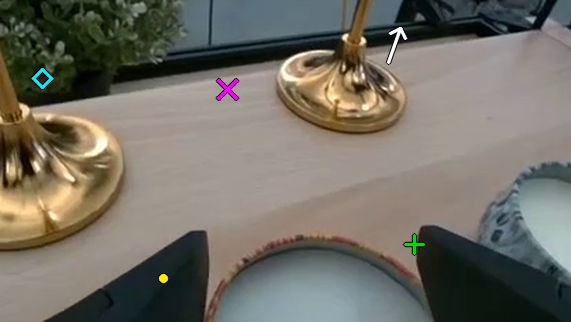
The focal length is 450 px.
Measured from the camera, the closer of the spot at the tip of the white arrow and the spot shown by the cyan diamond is the spot shown by the cyan diamond.
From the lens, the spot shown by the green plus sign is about 17 cm away.
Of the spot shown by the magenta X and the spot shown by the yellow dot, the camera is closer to the spot shown by the yellow dot.
